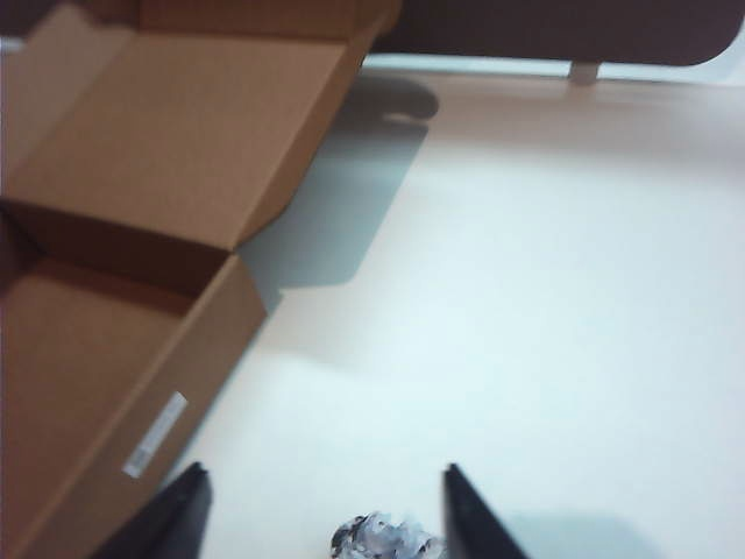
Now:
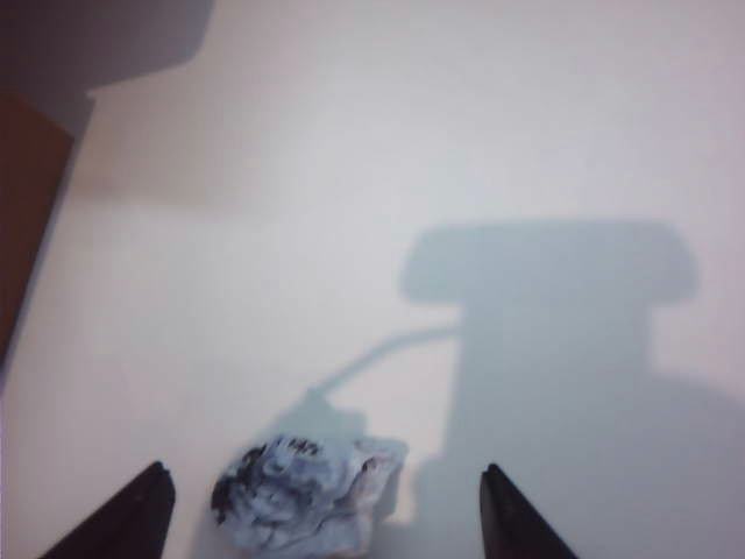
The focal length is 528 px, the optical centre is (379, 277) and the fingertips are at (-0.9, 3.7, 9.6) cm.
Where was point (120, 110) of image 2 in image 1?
[300, 304]
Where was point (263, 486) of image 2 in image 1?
[361, 542]
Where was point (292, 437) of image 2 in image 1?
[380, 519]
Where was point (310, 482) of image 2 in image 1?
[394, 541]
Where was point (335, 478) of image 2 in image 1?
[411, 541]
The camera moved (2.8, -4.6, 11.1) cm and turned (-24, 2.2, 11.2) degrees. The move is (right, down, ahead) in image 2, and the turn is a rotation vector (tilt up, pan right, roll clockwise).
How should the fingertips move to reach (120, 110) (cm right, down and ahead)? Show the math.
Match in image 1: (300, 304)
Lens distortion: small
With the camera's turn undone = (300, 304) rotated by (24, -2.2, -11.2) degrees = (258, 93)
Shift in x = 258 − 120 = 138 px
Pixels from centre = 258 − 379 = -121 px
Depth = (focal length × move right − pixels from centre × move ahead) / shift = (528 × 2.8 − (-121) × 11.1) / 138 = (1478.4 − (-1343.1)) / 138 = 2821.5 / 138 = 20.4 cm
Right of the camera = (x − centre x) × depth / focal length = (120 − 379) × 20.4 / 528 = -10.0 cm
Down from the camera = (y − centre y) × depth / focal length = (110 − 277) × 20.4 / 528 = -6.5 cm
From the fingertips = (right, down, depth) − fingertips = (-10.0, -6.5, 20.4) − (-0.9, 3.7, 9.6) = (-9.1, -10.2, 10.8) cm
Would closing now pinch that exact spot? no
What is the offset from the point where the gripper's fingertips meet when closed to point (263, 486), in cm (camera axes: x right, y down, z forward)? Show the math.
Match in image 1: (361, 542)
Lens distortion: small
With the camera's turn undone = (361, 542) rotated by (24, -2.2, -11.2) degrees = (370, 303)
Shift in y = 303 − 486 = -183 px
Pixels from centre = 303 − 277 = 26 px
Depth = (focal length × move down − pixels from centre × move ahead) / shift = (528 × (-4.6) − 26 × 11.1) / (-183) = (-2428.8 − 288.6) / (-183) = -2717.4 / (-183) = 14.8 cm
Right of the camera = (x − centre x) × depth / focal length = (263 − 379) × 14.8 / 528 = -3.3 cm
Down from the camera = (y − centre y) × depth / focal length = (486 − 277) × 14.8 / 528 = 5.9 cm
From the fingertips = (right, down, depth) − fingertips = (-3.3, 5.9, 14.8) − (-0.9, 3.7, 9.6) = (-2.4, 2.2, 5.2) cm
Would closing now pinch that exact spot? no
